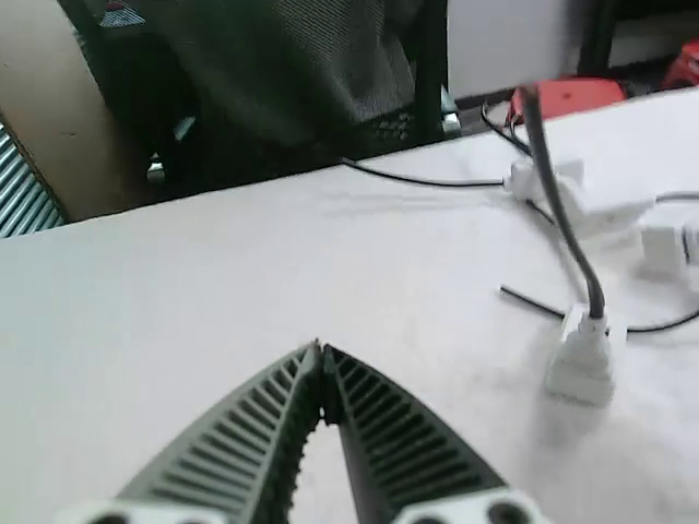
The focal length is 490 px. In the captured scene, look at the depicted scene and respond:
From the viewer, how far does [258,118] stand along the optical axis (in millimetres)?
688

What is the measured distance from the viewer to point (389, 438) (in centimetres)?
9.7

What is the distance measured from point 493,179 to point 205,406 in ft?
0.91

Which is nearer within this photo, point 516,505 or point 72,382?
point 516,505

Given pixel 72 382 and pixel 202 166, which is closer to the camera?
pixel 72 382

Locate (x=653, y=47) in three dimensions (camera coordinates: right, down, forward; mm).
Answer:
(1294, -912, 2096)

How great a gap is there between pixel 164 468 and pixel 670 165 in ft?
1.35

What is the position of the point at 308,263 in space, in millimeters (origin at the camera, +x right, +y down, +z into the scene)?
(-29, 1, 351)

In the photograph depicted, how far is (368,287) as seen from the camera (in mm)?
319

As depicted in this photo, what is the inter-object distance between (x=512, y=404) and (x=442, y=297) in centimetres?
8.3

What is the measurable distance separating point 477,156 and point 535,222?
0.11 metres

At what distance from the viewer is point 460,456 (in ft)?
0.29

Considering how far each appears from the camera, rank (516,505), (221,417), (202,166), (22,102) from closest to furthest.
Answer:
(516,505)
(221,417)
(202,166)
(22,102)

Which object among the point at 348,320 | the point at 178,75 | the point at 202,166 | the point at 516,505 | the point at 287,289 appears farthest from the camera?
the point at 202,166

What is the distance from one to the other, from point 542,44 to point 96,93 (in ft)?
5.82

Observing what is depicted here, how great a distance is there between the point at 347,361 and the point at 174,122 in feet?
2.35

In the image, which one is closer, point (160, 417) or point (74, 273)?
point (160, 417)

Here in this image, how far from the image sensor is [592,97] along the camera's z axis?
121.2 centimetres

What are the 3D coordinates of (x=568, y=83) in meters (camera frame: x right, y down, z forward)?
(0.574, -0.468, 1.299)

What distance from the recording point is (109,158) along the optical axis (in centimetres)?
124.0

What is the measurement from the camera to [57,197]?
3.401 ft

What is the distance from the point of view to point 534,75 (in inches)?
87.28

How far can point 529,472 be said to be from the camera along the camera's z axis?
20.6 cm
